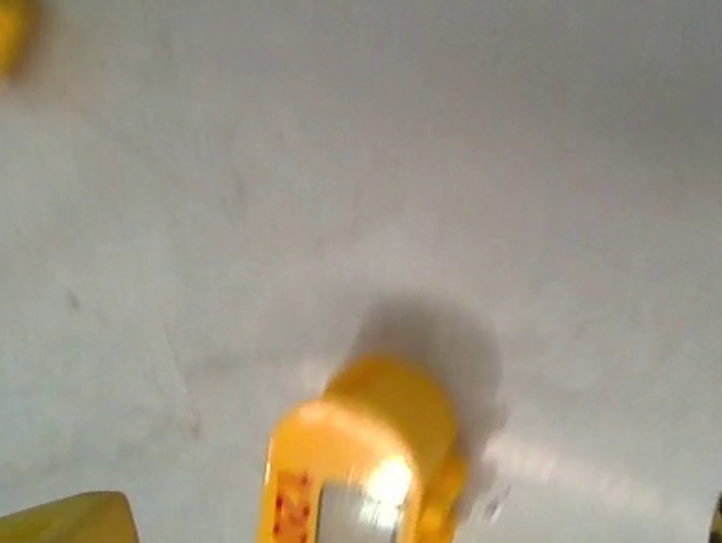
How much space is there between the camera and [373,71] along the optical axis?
177 millimetres

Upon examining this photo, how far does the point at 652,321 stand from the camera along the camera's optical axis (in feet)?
0.537

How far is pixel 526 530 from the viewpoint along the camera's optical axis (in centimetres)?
18.6

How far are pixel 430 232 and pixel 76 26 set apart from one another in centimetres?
11.6

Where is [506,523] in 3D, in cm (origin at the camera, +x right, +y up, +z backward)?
(3.8, -6.5, -18.7)

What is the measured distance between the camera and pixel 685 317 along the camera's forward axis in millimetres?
161

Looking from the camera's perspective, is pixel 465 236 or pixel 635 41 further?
pixel 465 236

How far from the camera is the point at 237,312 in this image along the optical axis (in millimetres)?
205

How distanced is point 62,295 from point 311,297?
3.31 inches

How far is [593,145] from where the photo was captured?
0.529 ft

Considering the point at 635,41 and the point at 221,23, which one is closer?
the point at 635,41

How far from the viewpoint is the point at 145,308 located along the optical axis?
0.711ft

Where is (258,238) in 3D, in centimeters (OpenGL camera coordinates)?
(-2.7, 0.9, -19.8)

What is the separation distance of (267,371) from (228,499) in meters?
0.044

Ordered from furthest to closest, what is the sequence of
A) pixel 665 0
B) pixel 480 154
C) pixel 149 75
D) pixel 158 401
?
pixel 158 401 > pixel 149 75 > pixel 480 154 > pixel 665 0

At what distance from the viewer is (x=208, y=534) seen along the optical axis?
0.737 feet

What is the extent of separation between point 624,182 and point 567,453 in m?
0.068

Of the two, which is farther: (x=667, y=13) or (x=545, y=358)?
(x=545, y=358)

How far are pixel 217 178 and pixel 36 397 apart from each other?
0.330 ft

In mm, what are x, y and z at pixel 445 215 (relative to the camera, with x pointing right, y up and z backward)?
(21, 14, -177)

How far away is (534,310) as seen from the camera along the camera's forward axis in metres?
0.174

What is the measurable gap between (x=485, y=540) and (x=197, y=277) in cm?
10.6

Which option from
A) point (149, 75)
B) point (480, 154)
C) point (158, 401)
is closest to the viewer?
point (480, 154)
